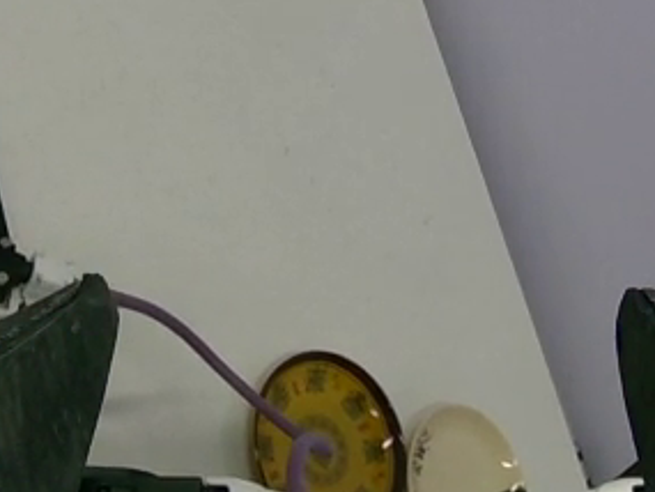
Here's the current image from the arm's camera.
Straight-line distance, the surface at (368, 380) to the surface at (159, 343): 18.6cm.
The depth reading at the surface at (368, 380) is 75.4cm.
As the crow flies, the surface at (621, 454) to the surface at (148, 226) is 57.1cm.
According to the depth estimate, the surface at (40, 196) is 63.8cm from the camera.
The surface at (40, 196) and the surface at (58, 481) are 53.6cm apart.
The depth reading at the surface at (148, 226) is 68.7cm.
